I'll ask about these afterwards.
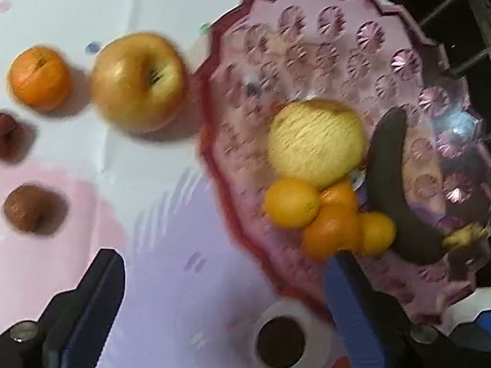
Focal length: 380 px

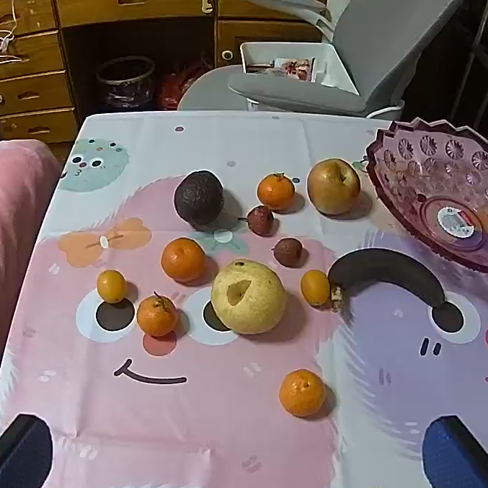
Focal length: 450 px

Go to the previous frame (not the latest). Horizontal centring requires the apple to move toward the right.
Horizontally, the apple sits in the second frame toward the right.
